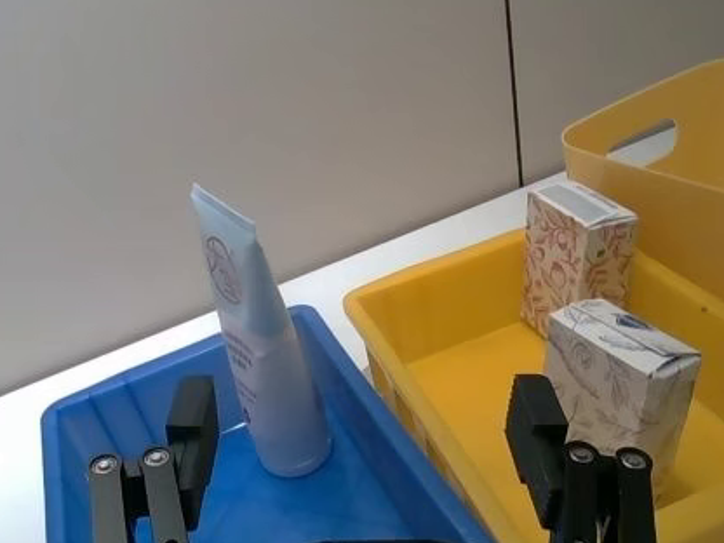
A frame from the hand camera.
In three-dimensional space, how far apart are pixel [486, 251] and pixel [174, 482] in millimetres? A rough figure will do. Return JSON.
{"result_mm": 348}
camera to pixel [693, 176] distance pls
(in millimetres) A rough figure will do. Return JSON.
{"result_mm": 569}
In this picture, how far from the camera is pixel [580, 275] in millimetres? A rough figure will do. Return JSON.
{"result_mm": 406}
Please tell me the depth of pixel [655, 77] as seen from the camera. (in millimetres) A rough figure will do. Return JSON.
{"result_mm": 710}
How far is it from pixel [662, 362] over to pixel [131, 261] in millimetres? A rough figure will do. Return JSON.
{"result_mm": 388}
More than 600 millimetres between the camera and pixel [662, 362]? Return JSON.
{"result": false}
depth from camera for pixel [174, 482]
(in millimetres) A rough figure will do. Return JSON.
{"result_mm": 152}
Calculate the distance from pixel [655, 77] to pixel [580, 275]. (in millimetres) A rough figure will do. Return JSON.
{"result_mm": 399}
